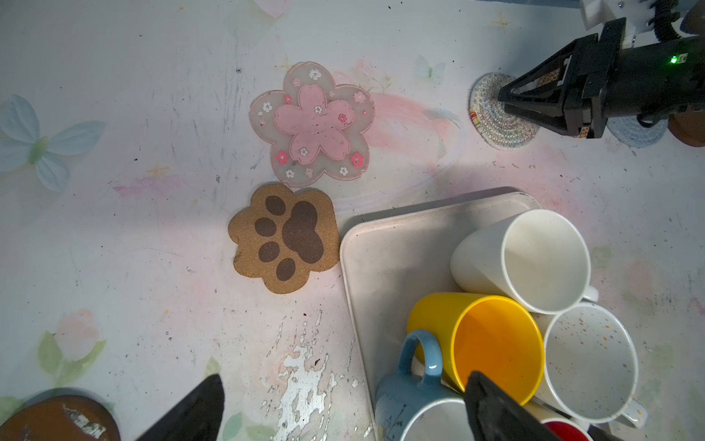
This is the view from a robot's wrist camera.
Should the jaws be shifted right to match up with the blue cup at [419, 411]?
Yep.
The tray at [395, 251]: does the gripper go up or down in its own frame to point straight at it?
down
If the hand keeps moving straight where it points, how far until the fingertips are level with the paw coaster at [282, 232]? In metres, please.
0.197
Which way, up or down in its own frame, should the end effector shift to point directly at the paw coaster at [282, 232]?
down
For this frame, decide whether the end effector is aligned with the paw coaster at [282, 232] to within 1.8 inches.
Nope.
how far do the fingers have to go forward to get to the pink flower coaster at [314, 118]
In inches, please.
11.0
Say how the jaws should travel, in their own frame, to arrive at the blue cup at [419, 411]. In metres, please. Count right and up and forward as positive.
[0.056, -0.095, 0.045]
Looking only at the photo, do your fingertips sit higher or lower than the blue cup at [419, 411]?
Higher.
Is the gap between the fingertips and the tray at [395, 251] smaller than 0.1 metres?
Nope.
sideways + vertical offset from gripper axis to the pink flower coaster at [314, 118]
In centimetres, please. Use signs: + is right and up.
[-3.4, 7.4]
